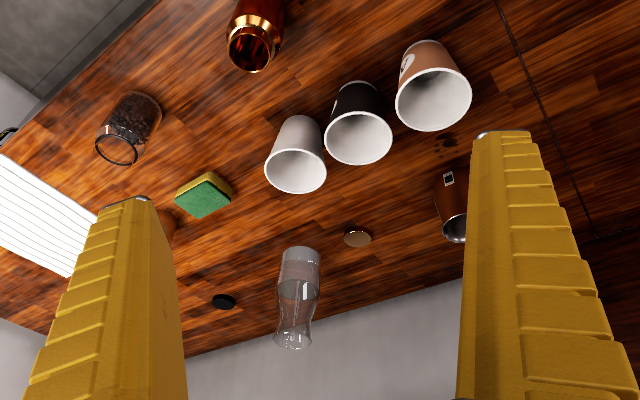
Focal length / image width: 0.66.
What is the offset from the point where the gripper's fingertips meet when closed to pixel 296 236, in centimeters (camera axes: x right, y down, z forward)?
(-4.8, 8.0, 74.3)

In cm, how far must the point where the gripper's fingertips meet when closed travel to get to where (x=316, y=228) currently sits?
72.2

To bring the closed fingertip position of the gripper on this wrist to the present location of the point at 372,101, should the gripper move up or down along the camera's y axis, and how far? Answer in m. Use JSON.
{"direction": "up", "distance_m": 0.132}

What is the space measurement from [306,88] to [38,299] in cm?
104.0

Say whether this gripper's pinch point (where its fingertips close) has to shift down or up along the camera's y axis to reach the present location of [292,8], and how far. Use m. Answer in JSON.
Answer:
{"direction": "up", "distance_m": 0.246}

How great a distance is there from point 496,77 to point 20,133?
0.78 metres

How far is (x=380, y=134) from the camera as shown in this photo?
61.9cm

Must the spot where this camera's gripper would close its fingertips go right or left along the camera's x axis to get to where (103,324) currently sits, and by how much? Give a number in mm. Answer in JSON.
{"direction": "left", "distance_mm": 45}

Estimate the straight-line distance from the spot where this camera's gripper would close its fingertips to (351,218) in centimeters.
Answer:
69.3

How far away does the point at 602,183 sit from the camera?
75.0cm

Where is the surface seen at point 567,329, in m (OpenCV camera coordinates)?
(0.039, 0.020, 0.067)

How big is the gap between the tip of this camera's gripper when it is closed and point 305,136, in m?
0.47

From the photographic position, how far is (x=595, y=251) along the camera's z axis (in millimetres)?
848

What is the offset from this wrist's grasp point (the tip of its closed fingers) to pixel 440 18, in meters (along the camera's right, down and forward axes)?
(0.158, -0.233, 0.384)

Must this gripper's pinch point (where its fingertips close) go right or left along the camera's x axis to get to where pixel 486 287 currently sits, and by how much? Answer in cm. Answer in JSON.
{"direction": "right", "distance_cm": 3.4}

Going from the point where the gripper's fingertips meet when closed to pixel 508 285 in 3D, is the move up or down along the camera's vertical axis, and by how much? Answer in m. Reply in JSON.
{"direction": "down", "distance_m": 0.018}

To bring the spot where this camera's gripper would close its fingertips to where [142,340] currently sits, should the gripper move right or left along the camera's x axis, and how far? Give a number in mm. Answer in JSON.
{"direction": "left", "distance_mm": 35}

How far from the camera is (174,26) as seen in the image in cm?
58.0

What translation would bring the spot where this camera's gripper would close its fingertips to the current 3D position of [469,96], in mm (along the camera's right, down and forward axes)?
(185, -125, 353)

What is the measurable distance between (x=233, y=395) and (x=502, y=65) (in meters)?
1.09
